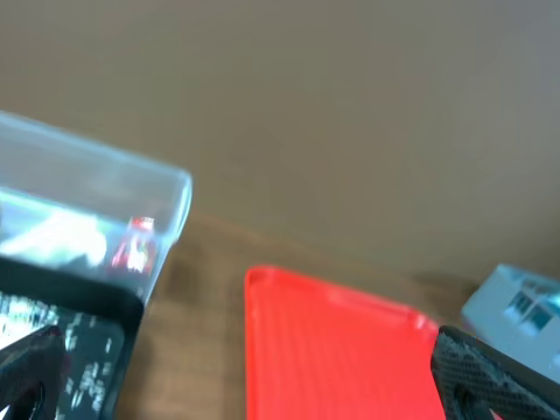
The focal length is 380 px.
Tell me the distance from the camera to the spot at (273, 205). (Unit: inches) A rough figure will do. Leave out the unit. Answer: 25
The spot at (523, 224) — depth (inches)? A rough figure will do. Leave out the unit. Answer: 28
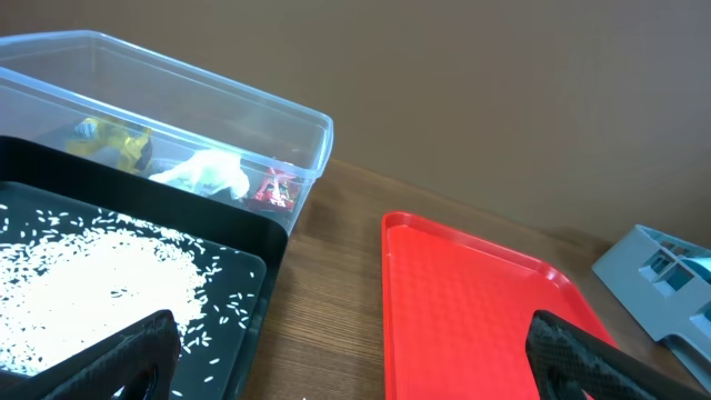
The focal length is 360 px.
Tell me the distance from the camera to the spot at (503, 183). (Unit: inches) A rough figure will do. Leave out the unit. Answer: 25
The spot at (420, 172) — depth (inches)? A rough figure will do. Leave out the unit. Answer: 24
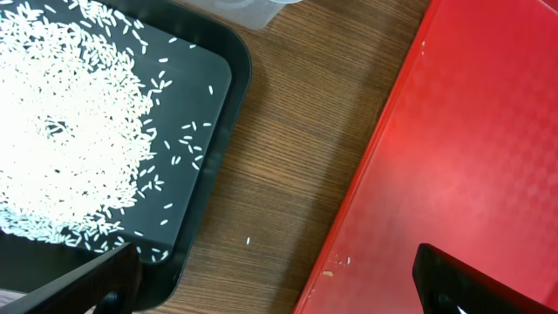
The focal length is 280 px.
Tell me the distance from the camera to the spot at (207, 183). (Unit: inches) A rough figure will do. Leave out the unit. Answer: 8
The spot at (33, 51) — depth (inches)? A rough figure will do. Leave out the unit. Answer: 7
